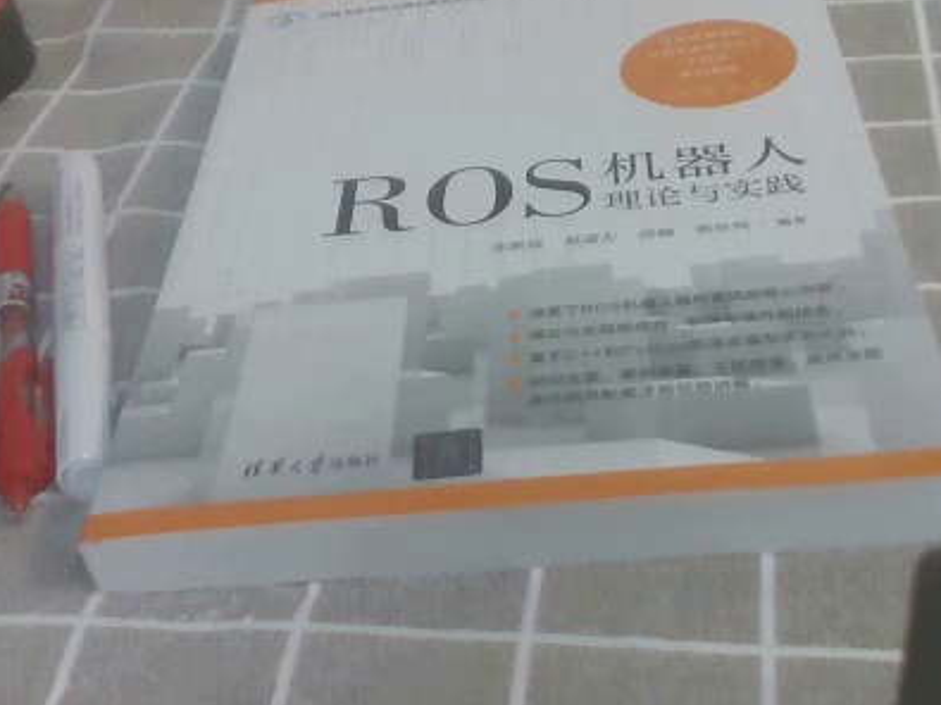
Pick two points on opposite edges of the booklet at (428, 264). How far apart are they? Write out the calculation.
Physical size ≈ 18.5 cm
Edges: (166, 282), (896, 233)
Size in the image = √((896 − 166)² + (282 − 233)²) = 732 px
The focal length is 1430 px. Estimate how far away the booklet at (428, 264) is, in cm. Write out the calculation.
Depth = focal length × physical size ÷ size in the image = 1430 × 18.5 ÷ 732 = 36.1 cm
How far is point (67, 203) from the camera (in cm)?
42.0
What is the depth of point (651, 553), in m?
0.30
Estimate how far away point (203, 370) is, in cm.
34.7
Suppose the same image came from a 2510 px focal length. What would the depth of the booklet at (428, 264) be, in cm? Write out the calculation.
Depth = focal length × physical size ÷ size in the image = 2510 × 18.5 ÷ 732 = 63.4 cm
